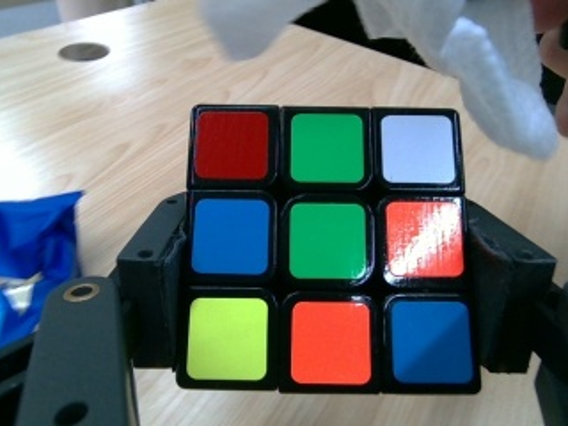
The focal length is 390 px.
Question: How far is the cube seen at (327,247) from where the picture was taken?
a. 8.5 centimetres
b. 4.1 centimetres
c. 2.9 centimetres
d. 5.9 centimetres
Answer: a. 8.5 centimetres

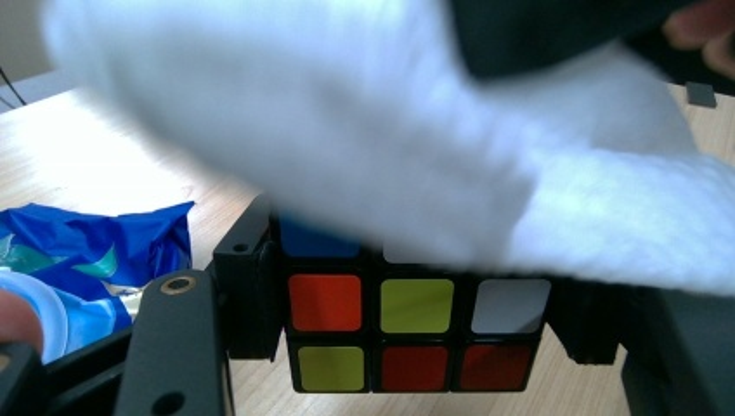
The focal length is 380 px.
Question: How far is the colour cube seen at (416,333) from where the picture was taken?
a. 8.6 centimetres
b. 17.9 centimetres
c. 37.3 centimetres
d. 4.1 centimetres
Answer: a. 8.6 centimetres

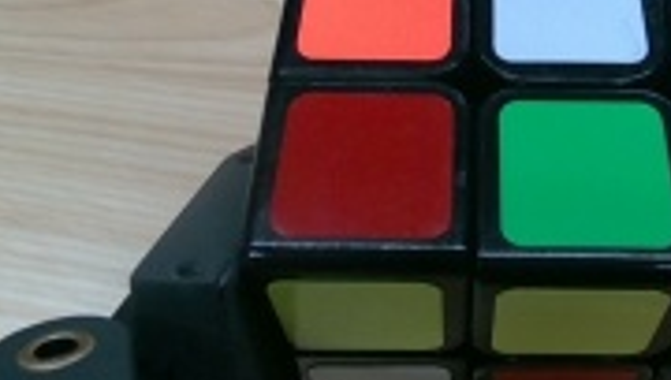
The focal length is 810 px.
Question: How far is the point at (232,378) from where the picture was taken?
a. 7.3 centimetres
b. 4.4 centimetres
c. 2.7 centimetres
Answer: a. 7.3 centimetres

